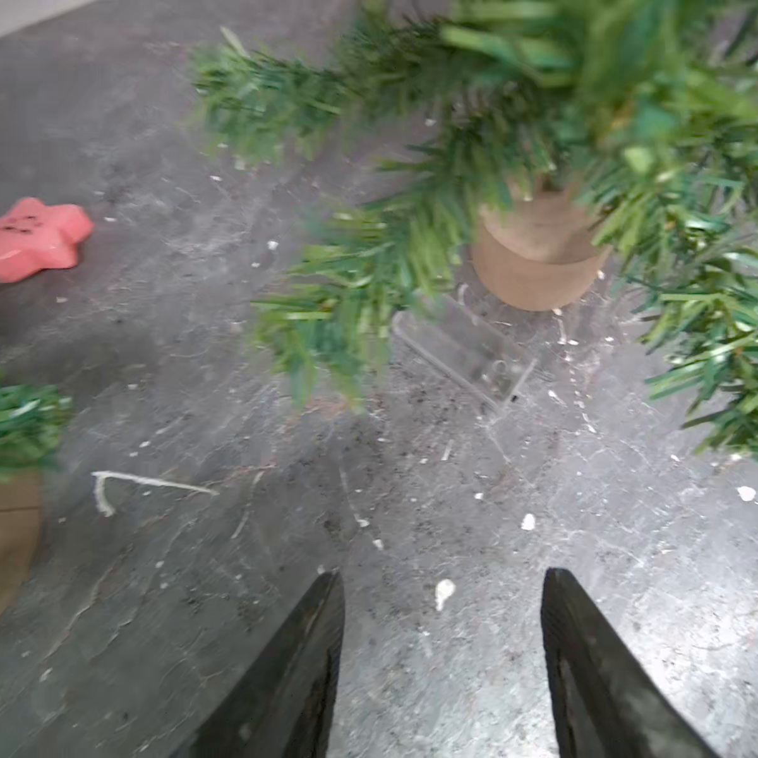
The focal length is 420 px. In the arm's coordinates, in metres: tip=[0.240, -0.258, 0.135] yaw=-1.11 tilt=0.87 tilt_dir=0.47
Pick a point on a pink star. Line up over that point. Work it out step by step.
Pink star: pixel (31, 240)
Going straight down, the gripper lands at: (447, 577)
Error right in the picture ≈ -0.252 m
Error up in the picture ≈ 0.176 m
Picture right, in the arm's axes = (cos(yaw), sin(yaw)) = (cos(-1.11), sin(-1.11)) = (0.445, -0.896)
Picture up, in the arm's axes = (-sin(yaw), cos(yaw)) = (0.896, 0.445)
Move = error right × picture right + error up × picture up = -0.252 × (0.445, -0.896) + 0.176 × (0.896, 0.445) = (0.046, 0.304) m
New position = tip + move = (0.240, -0.258) + (0.046, 0.304) = (0.286, 0.046) m
Length of the move = √(0.046² + 0.304²) = 0.307 m
Lined up before moving (within 0.02 m)? 0.307 ≥ 0.02, so no
